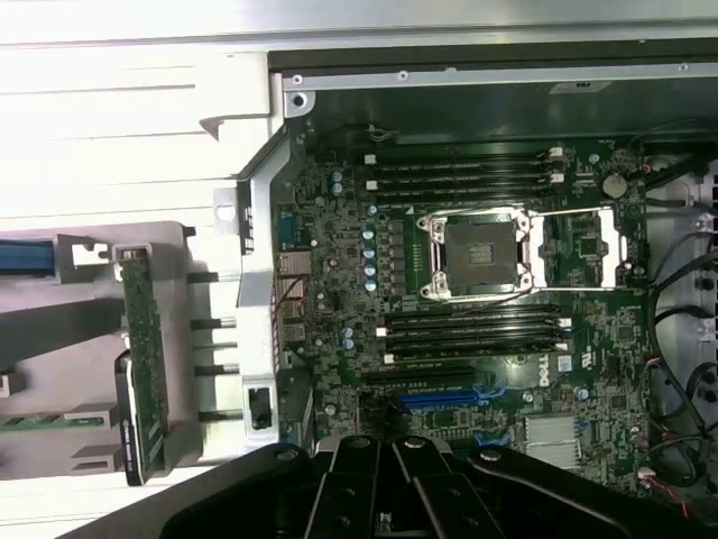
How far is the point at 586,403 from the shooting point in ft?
1.207

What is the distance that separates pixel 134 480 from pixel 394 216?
10.59 inches

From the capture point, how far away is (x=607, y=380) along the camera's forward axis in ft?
1.206

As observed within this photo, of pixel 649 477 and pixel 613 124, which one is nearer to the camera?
pixel 613 124

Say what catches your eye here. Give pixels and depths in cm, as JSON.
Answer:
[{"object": "gpu", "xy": [145, 359], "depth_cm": 31.4}]

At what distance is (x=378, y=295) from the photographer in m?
0.360

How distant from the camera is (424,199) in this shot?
35.7 cm

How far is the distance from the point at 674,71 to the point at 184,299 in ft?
1.183

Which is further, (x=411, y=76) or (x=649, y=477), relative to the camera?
(x=649, y=477)

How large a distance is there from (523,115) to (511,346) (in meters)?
0.179

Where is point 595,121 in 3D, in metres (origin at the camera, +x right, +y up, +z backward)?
(0.172, 0.111, -0.317)

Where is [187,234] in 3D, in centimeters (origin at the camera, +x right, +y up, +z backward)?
(-14.4, 3.4, -37.3)

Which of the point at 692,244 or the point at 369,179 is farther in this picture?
the point at 692,244

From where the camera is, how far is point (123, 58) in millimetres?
366

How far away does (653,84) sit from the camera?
0.738 feet

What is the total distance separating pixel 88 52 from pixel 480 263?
1.215 feet

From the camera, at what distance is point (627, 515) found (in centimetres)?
7.7

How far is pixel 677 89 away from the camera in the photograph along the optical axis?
0.234 meters
